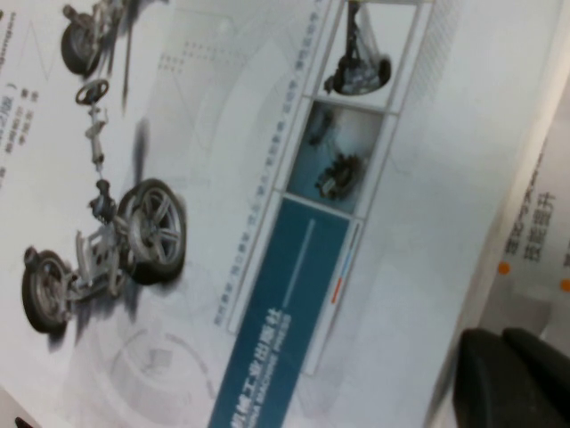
In this image, the depth of the spot at 411,228 is roughly 0.124 meters.
Measured from the camera, the spot at 436,61 is 0.124 meters away.
The direct distance between the spot at 289,339 and the spot at 436,61 works out to 0.076 meters.
Seen from the camera, the spot at 421,170 lies at a depth of 0.124 meters.
The actual distance between the spot at 357,339 and the spot at 378,224 is close to 0.028 meters.
As far as I can tell, the spot at 289,339 is 0.139 meters from the camera.
From the spot at 421,170 to the spot at 468,187 it is 0.011 meters.
